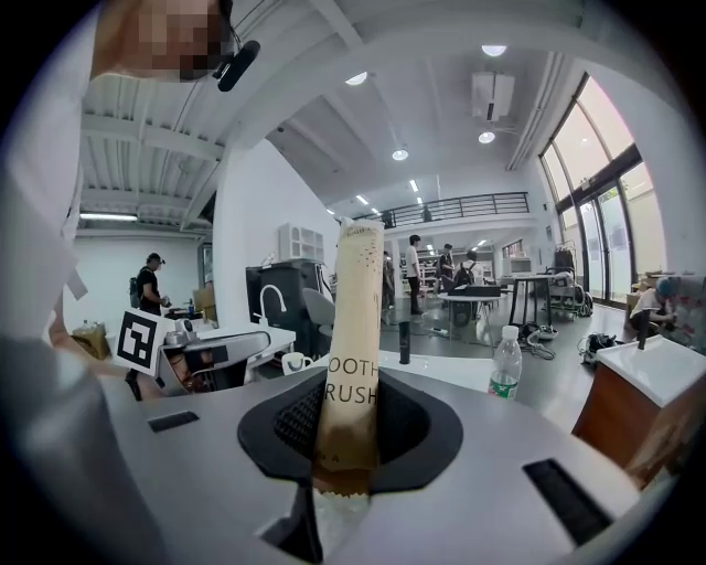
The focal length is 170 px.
- closest between the package located at 355,320 and the spot at pixel 246,323: The package located at 355,320.
- distance between the spot at pixel 246,323 and the package located at 355,320: 1.6 m.
- camera proximity the spot at pixel 481,182 vs the spot at pixel 367,432: The spot at pixel 367,432.
- the spot at pixel 413,152 z distance from camera: 4.7 m.
